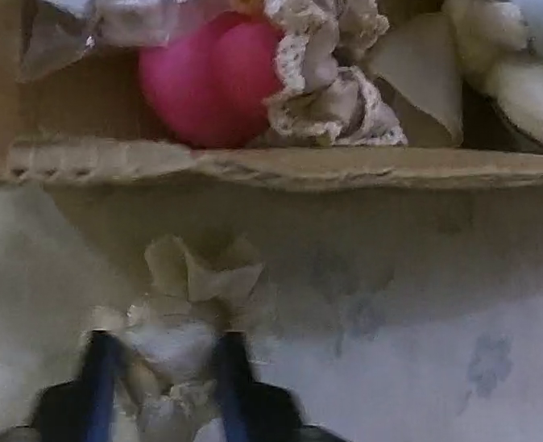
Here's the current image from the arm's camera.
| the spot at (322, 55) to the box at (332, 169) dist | 2 in. |
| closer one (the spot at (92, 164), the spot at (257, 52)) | The spot at (92, 164). |
